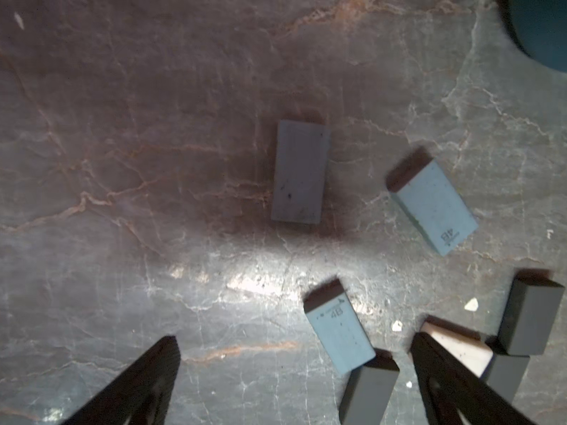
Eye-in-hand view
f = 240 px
Operator question: how far should I jog the arm left/right and up/down to center on the dark eraser near column 367, row 390?
Answer:
Right 4.4 cm; down 6.7 cm
Fingertips: closer than 2.2 cm to the blue eraser near column 340, row 335? Reply YES or NO.
Answer:
NO
Report the distance the dark eraser near column 367, row 390 lies ahead of the fingertips along the gripper's heading.
Answer:
2.0 cm
